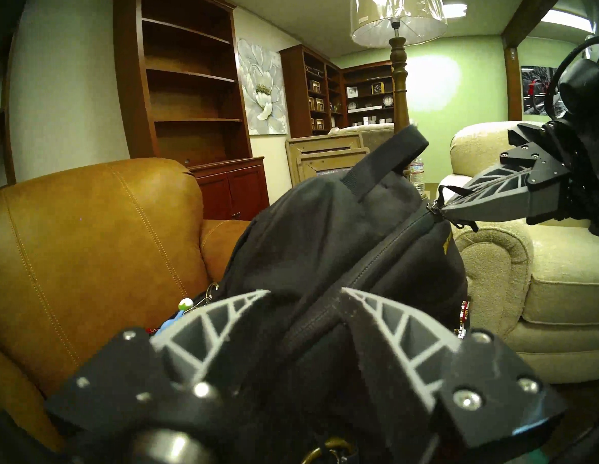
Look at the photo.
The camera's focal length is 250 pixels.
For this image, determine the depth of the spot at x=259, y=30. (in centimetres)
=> 253.2cm
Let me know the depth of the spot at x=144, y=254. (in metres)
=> 0.572m
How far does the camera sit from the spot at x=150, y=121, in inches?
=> 52.3in
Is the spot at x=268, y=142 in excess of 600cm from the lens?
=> nope
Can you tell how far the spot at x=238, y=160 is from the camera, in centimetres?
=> 186.8cm
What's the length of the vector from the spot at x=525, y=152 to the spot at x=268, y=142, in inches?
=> 113.3in
